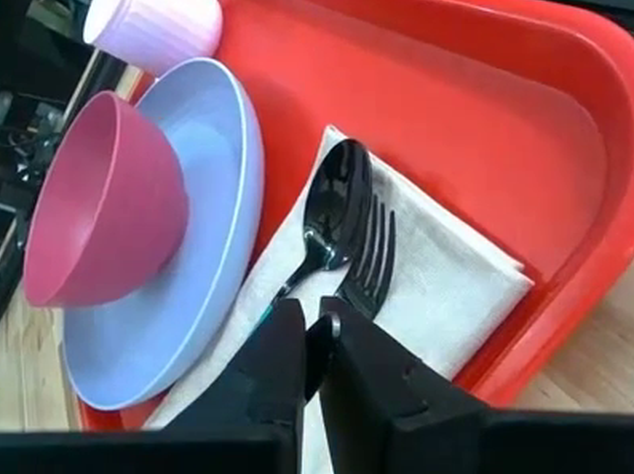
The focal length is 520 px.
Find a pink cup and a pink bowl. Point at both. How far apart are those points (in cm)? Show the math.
Pink cup: pixel (149, 7), depth ≈ 38.6 cm
Pink bowl: pixel (101, 205), depth ≈ 28.5 cm
Difference across the image ≈ 15.3 cm
Depth difference = 38.6 − 28.5 = 10.1 cm
Straight-line distance = √(difference across the image² + depth difference²) = √(15.3² + 10.1²) = 18.3 cm
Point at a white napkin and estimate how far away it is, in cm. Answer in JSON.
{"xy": [439, 283], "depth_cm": 19.9}
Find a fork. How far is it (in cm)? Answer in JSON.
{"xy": [376, 252], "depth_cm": 22.2}
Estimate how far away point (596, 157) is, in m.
0.18
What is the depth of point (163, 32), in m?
0.40
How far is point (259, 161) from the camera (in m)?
0.29
